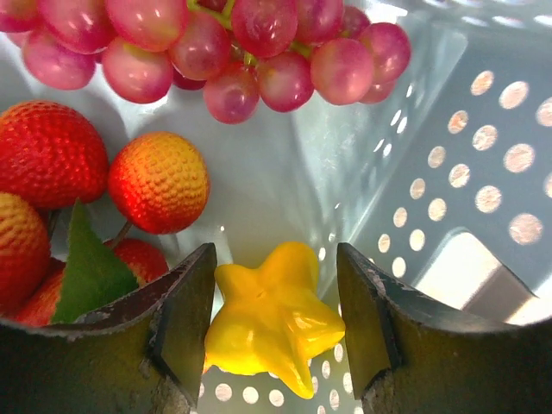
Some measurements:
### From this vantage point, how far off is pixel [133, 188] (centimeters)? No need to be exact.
11 centimeters

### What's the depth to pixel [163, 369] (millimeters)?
79 millimeters

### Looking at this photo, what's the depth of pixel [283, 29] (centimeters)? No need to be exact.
9 centimeters

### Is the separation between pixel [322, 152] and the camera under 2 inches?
no

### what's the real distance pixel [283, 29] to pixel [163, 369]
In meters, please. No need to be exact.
0.09 meters

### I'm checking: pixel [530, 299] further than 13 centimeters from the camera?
no

